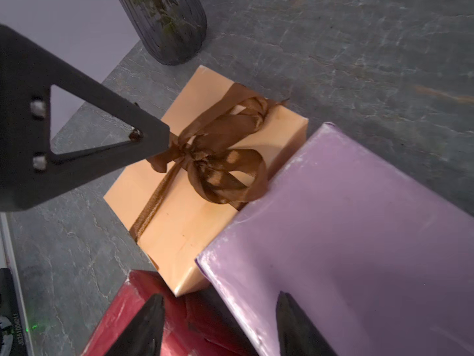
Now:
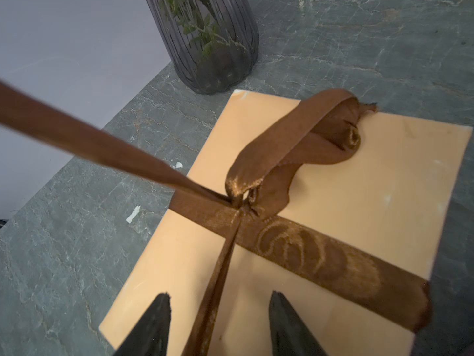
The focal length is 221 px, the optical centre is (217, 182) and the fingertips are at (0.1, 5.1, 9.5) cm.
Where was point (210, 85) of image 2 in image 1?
[171, 58]
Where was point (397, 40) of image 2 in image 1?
[296, 23]
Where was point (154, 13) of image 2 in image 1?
[123, 3]
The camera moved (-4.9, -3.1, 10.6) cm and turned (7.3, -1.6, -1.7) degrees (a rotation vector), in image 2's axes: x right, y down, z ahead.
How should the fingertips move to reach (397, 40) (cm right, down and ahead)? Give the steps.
In image 1: (296, 23)
Lens distortion: small
Without the rotation = (296, 23) rotated by (-7.3, 1.6, 1.7) degrees = (301, 63)
Shift in x = 301 − 397 = -96 px
Pixels from centre = 301 − 217 = 84 px
Depth = (focal length × move right − pixels from centre × move ahead) / shift = (221 × (-4.9) − 84 × 10.6) / (-96) = (-1082.9 − 890.4) / (-96) = -1973.3 / (-96) = 20.6 cm
Right of the camera ≈ 16.8 cm
Down from the camera ≈ -12.3 cm
Offset = (right, down, depth) − fingertips = (16.8, -12.3, 20.6) − (0.1, 5.1, 9.5) = (16.7, -17.4, 11.1) cm
Would the fingertips close on that exact spot? no
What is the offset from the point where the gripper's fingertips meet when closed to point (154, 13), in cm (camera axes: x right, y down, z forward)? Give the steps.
In image 1: (123, 3)
Lens distortion: small, but non-square pixels can throw off triangulation
Depth by eye ≈ 21.0 cm
Right of the camera ≈ -6.1 cm
Down from the camera ≈ -15.0 cm
Offset = (right, down, depth) − fingertips = (-6.1, -15.0, 21.0) − (0.1, 5.1, 9.5) = (-6.2, -20.1, 11.5) cm
Would the fingertips close on that exact spot? no
